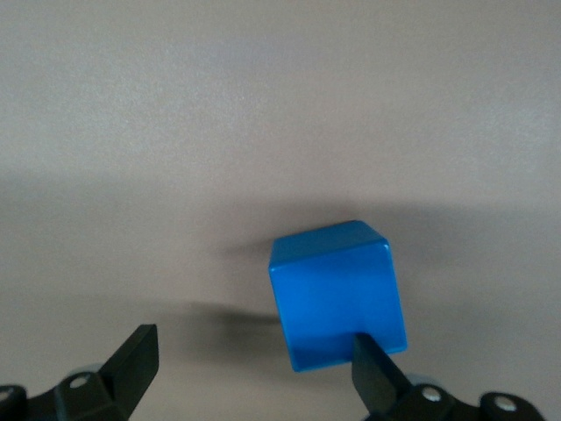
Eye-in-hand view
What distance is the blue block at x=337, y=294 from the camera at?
About 14.1 cm from the camera.
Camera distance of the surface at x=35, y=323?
About 19.0 cm from the camera.
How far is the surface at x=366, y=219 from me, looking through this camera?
Looks like 18.1 cm.
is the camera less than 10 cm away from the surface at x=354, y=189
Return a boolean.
false
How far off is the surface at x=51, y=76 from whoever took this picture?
I'd say 17.1 cm.
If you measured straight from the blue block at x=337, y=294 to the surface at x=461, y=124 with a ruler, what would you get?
I'd say 11.0 cm.
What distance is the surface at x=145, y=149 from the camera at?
That's 17.6 cm.
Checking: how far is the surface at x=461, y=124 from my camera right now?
Around 17.3 cm.
